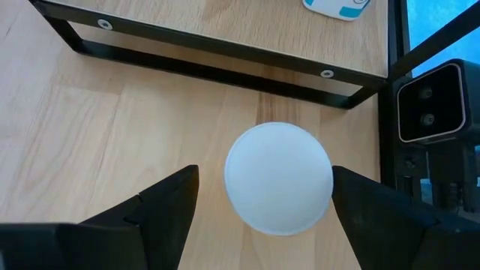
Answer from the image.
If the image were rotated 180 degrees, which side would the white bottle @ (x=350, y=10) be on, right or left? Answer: left
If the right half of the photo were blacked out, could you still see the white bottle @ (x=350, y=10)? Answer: no
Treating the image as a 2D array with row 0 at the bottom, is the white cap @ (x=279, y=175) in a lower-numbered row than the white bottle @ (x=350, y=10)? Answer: yes
